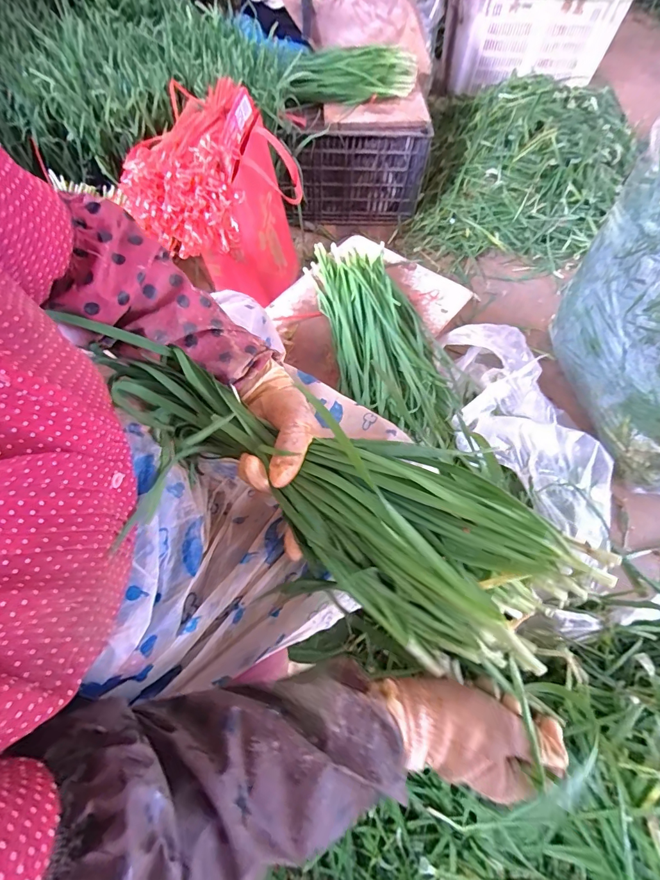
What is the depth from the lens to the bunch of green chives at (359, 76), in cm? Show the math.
Edges: (286, 81), (417, 71)
Real span across the view ≈ 36.9 cm
Span in pixels = √((417 − 286)² + (81 − 71)²) = 131 px
Focal length ≈ 400 px
Depth = focal length × real span / span in pixels = 400 × 36.9 / 131 = 112.7 cm
